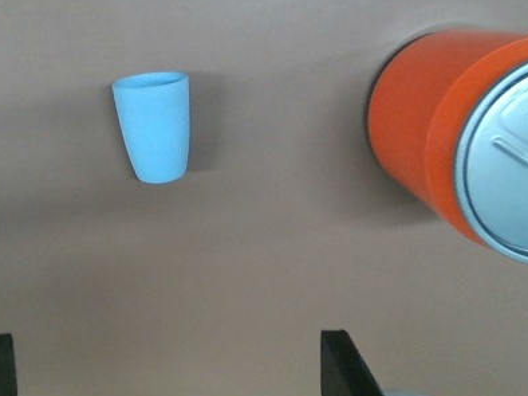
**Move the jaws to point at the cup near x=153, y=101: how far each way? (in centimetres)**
3.5 cm to the left / 6.6 cm up

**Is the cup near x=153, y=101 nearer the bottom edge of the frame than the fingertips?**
no

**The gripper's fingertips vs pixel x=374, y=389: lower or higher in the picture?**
higher

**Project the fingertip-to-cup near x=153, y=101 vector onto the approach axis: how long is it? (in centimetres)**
36.2 cm

